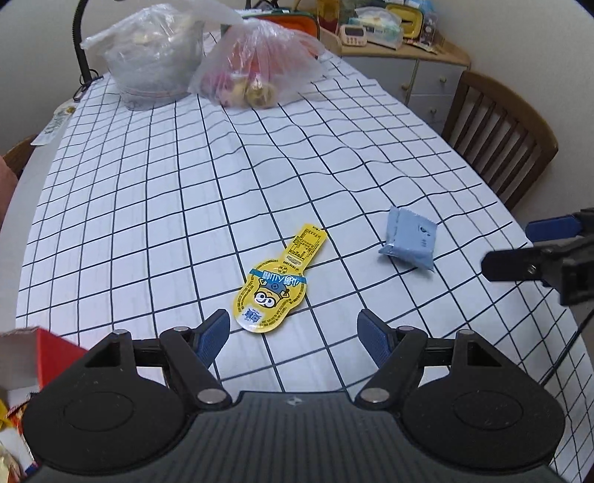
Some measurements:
Work out how far point (97, 89) is from point (170, 83). Give it in inches. Answer: About 11.0 inches, straight-line.
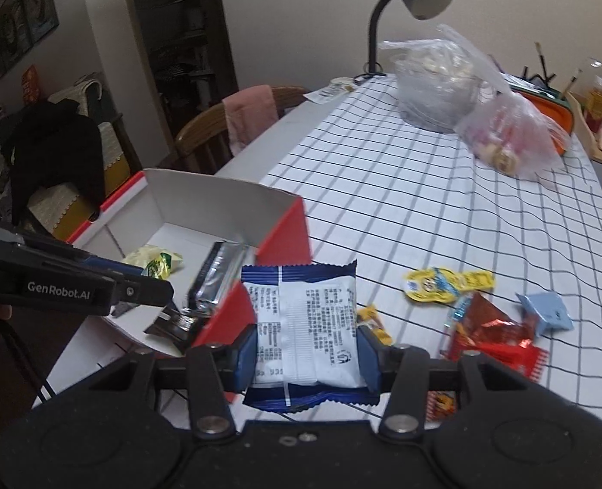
Work out how far point (302, 82) is from point (390, 219). Give it in inches. Answer: About 35.5 inches, straight-line.
